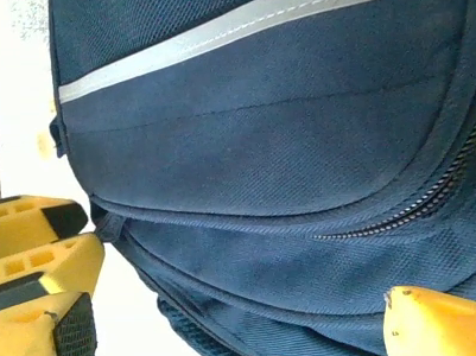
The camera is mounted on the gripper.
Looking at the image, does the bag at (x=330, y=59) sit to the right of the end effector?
yes
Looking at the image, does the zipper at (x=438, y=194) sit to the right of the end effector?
yes
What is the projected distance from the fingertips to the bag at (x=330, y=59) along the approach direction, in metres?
0.060
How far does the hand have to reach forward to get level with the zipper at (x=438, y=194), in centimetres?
3.7
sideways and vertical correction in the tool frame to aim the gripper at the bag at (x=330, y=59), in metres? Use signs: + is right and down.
[0.027, -0.035]
